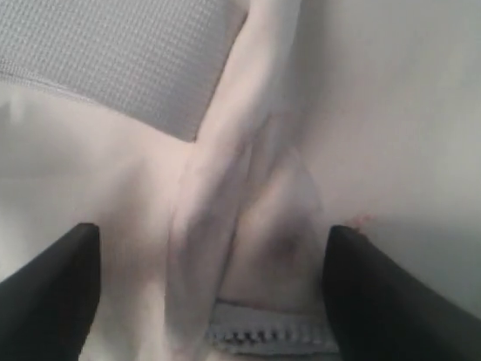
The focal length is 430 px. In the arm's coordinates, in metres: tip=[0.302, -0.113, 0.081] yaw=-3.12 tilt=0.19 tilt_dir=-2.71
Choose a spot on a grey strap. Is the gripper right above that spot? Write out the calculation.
Grey strap: at (79, 42)
Spot straight below the gripper: (215, 251)
Error right in the image ≈ -0.034 m
Error up in the image ≈ 0.057 m
Image right, in the arm's axes = (cos(yaw), sin(yaw)) = (cos(-3.12), sin(-3.12)) = (-1.000, -0.022)
Image up, in the arm's axes = (-sin(yaw), cos(yaw)) = (0.022, -1.000)
Move = error right × image right + error up × image up = -0.034 × (-1.000, -0.022) + 0.057 × (0.022, -1.000) = (0.035, -0.056) m
New position = tip + move = (0.302, -0.113) + (0.035, -0.056) = (0.337, -0.169) m
Length of the move = √(0.035² + (-0.056)²) = 0.066 m
Lined up (within 0.02 m)? 0.066 ≥ 0.02, so no
